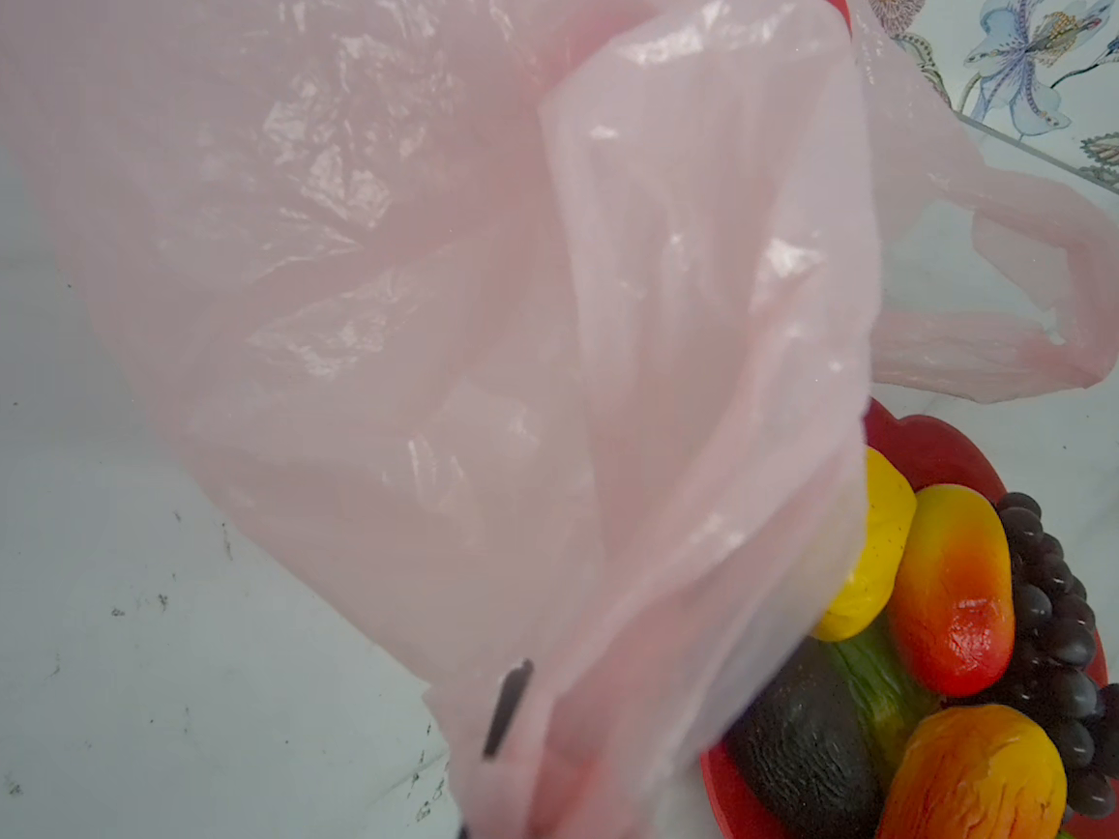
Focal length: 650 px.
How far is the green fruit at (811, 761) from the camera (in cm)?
25.0
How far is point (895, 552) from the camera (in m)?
0.253
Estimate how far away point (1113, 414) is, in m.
0.528
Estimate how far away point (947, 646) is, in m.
0.262
